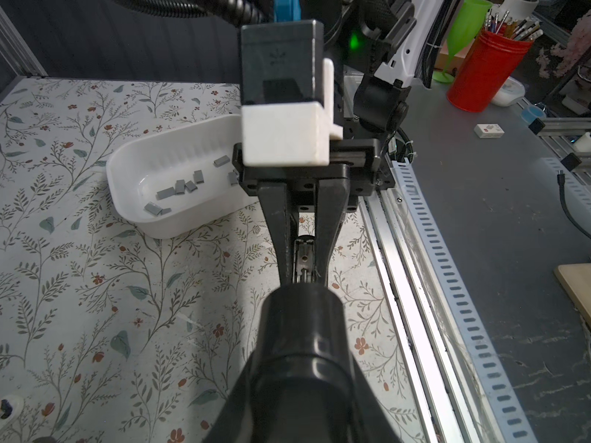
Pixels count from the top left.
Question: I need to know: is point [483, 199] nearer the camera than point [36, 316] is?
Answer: No

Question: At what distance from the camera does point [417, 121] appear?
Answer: 23.7 inches

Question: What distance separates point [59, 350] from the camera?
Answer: 11.7 inches

